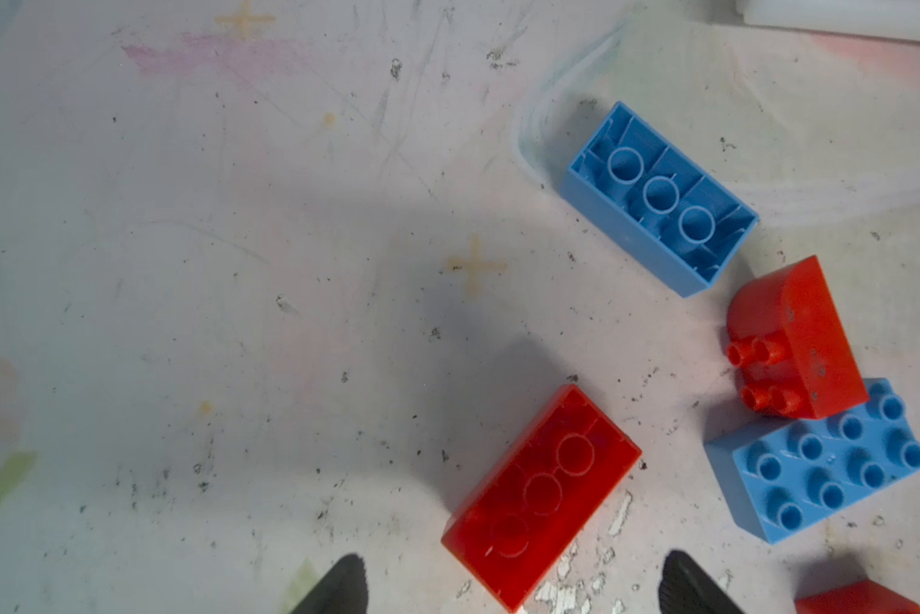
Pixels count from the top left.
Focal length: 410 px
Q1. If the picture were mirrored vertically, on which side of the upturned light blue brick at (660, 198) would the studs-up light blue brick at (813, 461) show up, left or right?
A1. Right.

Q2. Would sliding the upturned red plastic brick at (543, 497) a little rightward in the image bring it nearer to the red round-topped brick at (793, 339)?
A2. Yes.

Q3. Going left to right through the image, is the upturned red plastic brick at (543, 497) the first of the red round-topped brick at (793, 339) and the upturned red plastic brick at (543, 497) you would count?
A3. Yes.

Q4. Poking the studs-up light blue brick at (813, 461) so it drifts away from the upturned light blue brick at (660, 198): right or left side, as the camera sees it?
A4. Left.

